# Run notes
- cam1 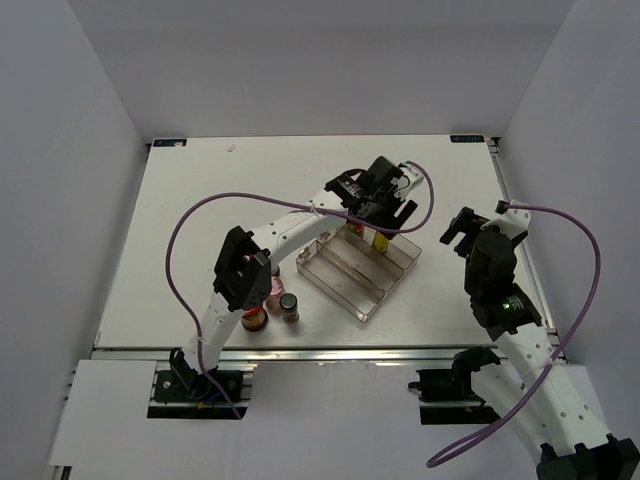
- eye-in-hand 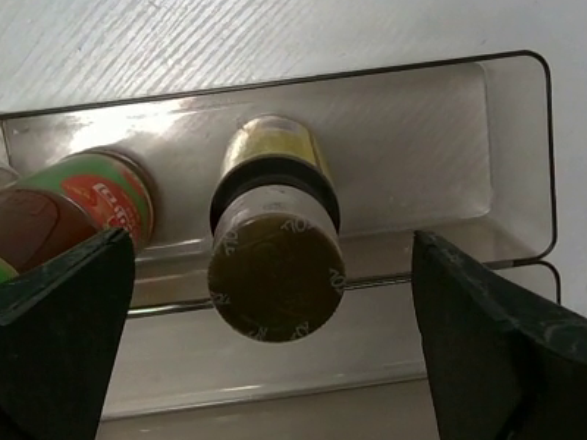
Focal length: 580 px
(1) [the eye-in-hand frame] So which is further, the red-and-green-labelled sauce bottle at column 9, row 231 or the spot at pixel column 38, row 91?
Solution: the spot at pixel column 38, row 91
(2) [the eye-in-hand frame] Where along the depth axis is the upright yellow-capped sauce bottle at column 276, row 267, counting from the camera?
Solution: 0.117 meters
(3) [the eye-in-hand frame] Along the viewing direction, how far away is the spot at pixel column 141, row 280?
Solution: 0.276 meters
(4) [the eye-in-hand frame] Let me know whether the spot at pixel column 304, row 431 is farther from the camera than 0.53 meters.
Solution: no
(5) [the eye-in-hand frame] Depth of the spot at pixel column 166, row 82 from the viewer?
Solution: 0.256 meters
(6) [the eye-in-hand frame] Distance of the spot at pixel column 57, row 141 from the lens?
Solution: 0.260 meters
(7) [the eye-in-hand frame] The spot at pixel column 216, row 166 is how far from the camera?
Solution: 0.265 meters
